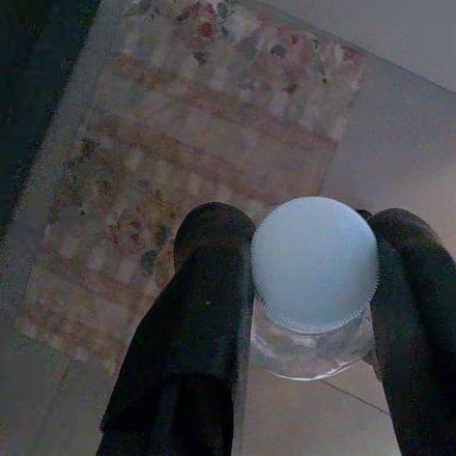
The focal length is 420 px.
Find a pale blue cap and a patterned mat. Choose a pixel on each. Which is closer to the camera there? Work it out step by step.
Pale blue cap: pixel (314, 264), depth ≈ 8.7 cm
Patterned mat: pixel (183, 167), depth ≈ 70.3 cm
Depths: 8.7 < 70.3
Closer to the camera: pale blue cap
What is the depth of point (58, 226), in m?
0.721
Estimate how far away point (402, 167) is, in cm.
67.5
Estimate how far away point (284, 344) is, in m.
0.106
